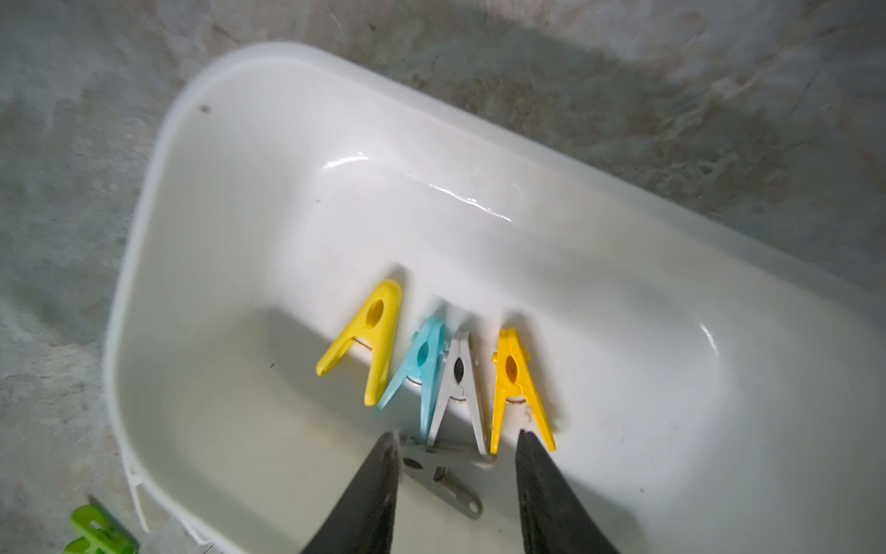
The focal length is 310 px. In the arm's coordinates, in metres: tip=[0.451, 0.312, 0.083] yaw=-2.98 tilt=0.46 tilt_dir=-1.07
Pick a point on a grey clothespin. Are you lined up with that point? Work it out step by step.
Grey clothespin: pixel (459, 387)
Where the gripper would land: (471, 379)
Error right in the image ≈ -0.007 m
Error up in the image ≈ -0.005 m
Image right, in the arm's axes = (cos(yaw), sin(yaw)) = (cos(-2.98), sin(-2.98)) = (-0.987, -0.161)
Image up, in the arm's axes = (-sin(yaw), cos(yaw)) = (0.161, -0.987)
Move = error right × image right + error up × image up = -0.007 × (-0.987, -0.161) + (-0.005) × (0.161, -0.987) = (0.006, 0.006) m
New position = tip + move = (0.451, 0.312) + (0.006, 0.006) = (0.457, 0.318) m
Distance to move = √(0.006² + 0.006²) = 0.008 m
Lined up (within 0.02 m)? 0.008 < 0.02, so yes
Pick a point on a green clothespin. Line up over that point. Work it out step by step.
Green clothespin: pixel (103, 539)
Where the gripper would land: (471, 379)
Error right in the image ≈ -0.242 m
Error up in the image ≈ -0.116 m
Image right, in the arm's axes = (cos(yaw), sin(yaw)) = (cos(-2.98), sin(-2.98)) = (-0.987, -0.161)
Image up, in the arm's axes = (-sin(yaw), cos(yaw)) = (0.161, -0.987)
Move = error right × image right + error up × image up = -0.242 × (-0.987, -0.161) + (-0.116) × (0.161, -0.987) = (0.220, 0.153) m
New position = tip + move = (0.451, 0.312) + (0.220, 0.153) = (0.671, 0.465) m
Distance to move = √(0.220² + 0.153²) = 0.268 m
Lined up to begin with (within 0.02 m)? 0.268 ≥ 0.02, so no
